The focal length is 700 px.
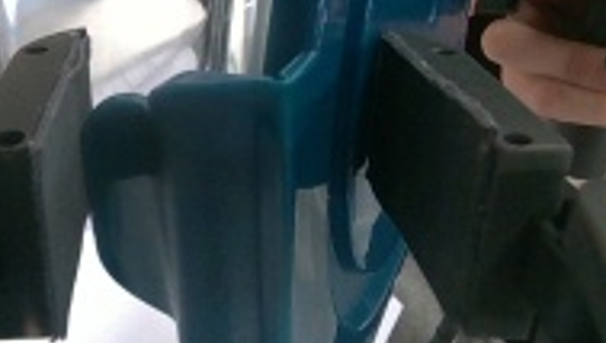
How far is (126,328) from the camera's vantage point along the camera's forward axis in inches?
18.97

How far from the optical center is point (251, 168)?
0.308 ft

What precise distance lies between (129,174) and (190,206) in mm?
11

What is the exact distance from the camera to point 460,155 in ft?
0.293

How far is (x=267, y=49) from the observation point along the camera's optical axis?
97mm

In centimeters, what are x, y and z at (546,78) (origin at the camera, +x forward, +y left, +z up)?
(26.5, -8.6, 3.4)

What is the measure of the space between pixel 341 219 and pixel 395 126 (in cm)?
2.0

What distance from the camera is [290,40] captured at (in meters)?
0.097

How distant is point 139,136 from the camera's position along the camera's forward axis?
9.7 cm

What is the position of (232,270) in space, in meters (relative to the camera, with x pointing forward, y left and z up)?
(0.100, 0.010, -0.014)

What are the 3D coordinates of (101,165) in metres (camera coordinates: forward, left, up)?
(0.100, 0.030, 0.001)

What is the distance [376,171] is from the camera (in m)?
0.116

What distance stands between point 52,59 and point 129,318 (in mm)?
415

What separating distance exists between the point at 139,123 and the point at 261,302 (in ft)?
0.102

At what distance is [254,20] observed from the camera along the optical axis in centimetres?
9.8

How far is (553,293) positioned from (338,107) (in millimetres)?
40

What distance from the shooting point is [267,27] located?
0.097 metres
